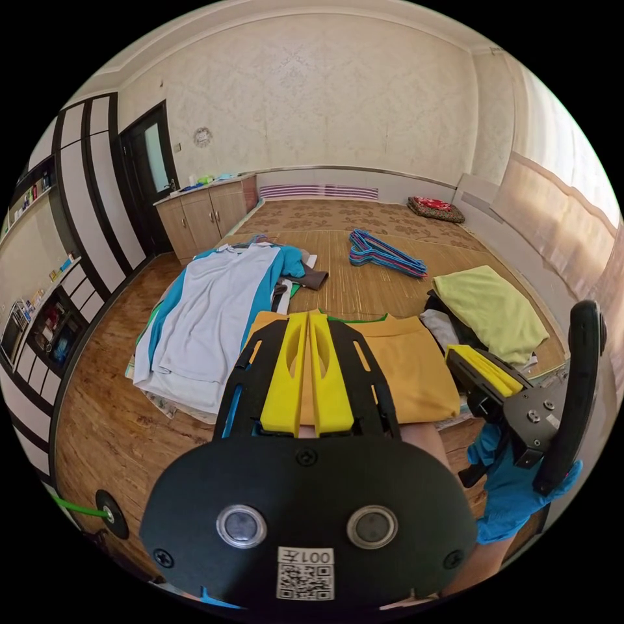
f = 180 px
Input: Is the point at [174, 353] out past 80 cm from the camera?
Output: No
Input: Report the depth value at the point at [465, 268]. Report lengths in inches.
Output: 32.5 in
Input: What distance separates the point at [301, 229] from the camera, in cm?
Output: 112.0 cm
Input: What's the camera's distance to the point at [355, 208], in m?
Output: 1.469 m
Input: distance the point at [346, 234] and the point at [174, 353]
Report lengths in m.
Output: 1.054 m
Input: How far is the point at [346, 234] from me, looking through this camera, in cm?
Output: 104.0 cm
